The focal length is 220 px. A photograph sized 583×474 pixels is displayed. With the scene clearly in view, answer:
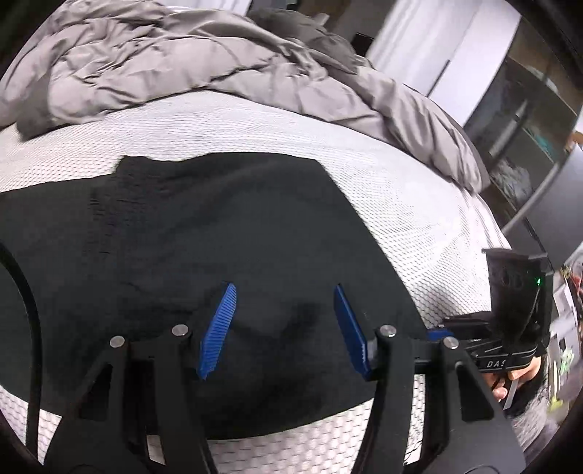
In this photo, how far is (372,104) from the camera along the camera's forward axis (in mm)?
544

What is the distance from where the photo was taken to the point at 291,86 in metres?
0.467

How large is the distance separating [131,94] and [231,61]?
0.819 feet

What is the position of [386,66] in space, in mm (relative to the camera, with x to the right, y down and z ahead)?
(1030, -1650, 1623)

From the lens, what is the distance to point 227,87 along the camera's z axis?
440 millimetres

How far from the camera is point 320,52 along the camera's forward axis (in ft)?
1.604

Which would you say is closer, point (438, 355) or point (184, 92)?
point (438, 355)

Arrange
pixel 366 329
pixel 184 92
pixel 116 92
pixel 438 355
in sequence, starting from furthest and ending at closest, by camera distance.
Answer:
pixel 184 92, pixel 116 92, pixel 366 329, pixel 438 355

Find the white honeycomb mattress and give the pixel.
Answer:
[277,128]

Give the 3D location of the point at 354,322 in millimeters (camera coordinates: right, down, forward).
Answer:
(28, 37, 82)

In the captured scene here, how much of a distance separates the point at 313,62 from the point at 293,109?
0.188 m

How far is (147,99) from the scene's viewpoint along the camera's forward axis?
0.326m

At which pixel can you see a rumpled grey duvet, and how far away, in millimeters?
(204, 62), 379 millimeters

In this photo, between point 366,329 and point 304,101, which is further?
point 304,101

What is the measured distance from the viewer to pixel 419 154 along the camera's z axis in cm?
57.9

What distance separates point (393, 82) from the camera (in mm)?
502

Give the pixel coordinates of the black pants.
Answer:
[226,233]

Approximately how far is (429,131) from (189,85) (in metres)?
0.663

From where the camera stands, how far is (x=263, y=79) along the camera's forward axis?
1.487ft

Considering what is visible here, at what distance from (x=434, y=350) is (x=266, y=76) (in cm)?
59.0
